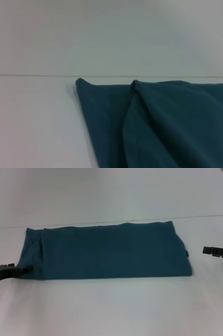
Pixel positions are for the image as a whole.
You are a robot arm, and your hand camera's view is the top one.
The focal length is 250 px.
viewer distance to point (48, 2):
53.7 cm
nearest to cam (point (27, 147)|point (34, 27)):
point (27, 147)
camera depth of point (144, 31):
53.0 cm
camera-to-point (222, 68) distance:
47.1 cm
